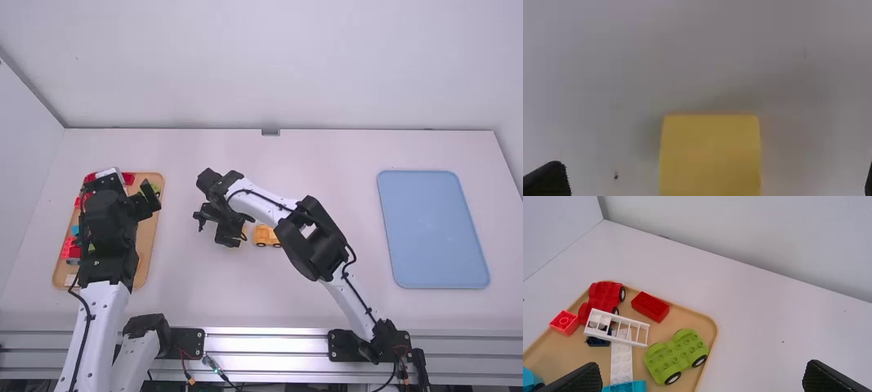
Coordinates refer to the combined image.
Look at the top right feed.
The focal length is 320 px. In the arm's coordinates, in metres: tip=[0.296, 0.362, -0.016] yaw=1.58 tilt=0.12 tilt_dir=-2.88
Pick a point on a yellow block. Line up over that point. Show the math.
Yellow block: pixel (710, 160)
Going straight down, the gripper lands at: (716, 178)
Offset right in the picture ≈ -0.002 m
Offset up in the picture ≈ 0.008 m
Picture right, in the arm's axes = (cos(yaw), sin(yaw)) = (cos(1.58), sin(1.58)) = (-0.009, 1.000)
Picture up, in the arm's axes = (-sin(yaw), cos(yaw)) = (-1.000, -0.009)
Move = offset right × picture right + offset up × picture up = -0.002 × (-0.009, 1.000) + 0.008 × (-1.000, -0.009) = (-0.008, -0.002) m
New position = tip + move = (0.296, 0.362) + (-0.008, -0.002) = (0.288, 0.360) m
Length of the move = √((-0.008)² + (-0.002)²) = 0.008 m
Lined up to begin with (within 0.02 m)? 0.008 < 0.02, so yes
